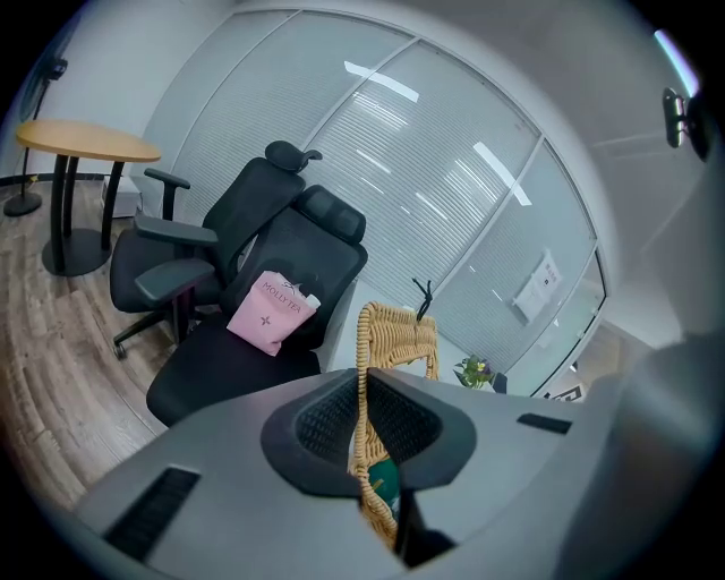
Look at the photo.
**Question:** Distance of the pink bag at (272, 316) relative to the spot at (385, 171)?
**Answer:** Around 86.2 cm.

**Question:** Distance of the spot at (304, 274) relative to the spot at (457, 265)?
**Answer:** Around 82.3 cm.

**Question:** Distance of the spot at (333, 176) relative to the spot at (224, 254)?
**Answer:** Around 64.9 cm.

**Question:** Distance of the spot at (273, 280) relative to the spot at (475, 288)?
**Answer:** Around 107.8 cm.

